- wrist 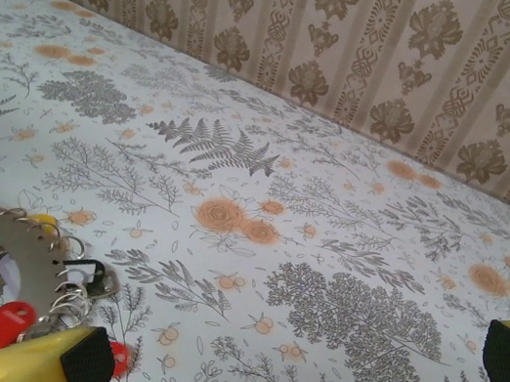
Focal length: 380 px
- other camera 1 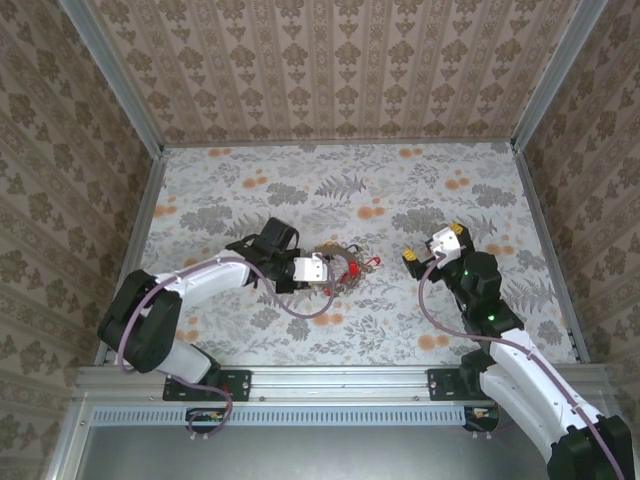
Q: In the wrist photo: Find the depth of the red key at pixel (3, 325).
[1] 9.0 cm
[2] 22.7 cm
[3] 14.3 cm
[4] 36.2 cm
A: 2
